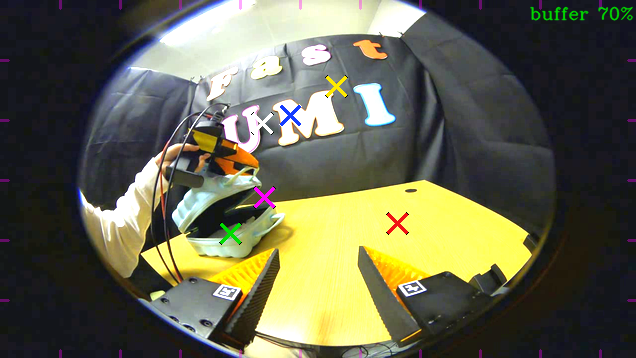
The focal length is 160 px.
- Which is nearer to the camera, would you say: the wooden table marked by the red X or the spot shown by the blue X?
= wooden table marked by the red X
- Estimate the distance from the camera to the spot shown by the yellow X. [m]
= 0.808
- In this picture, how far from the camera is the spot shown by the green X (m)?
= 0.491
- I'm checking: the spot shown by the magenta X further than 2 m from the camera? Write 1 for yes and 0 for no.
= 0
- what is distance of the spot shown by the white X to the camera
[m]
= 0.890
